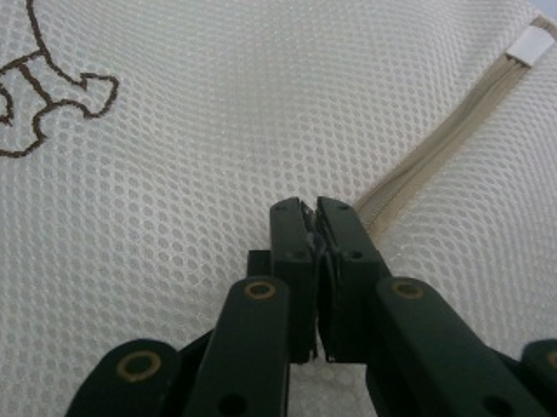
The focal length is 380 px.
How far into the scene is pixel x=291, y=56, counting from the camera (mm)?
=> Roughly 152 mm.
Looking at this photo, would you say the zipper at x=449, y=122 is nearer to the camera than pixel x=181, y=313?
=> No
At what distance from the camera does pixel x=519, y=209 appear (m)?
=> I'd estimate 0.115 m.
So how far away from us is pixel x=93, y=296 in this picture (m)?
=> 0.091 m from the camera.
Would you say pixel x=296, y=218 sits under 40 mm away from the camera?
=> No
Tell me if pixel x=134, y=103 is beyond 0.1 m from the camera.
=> Yes
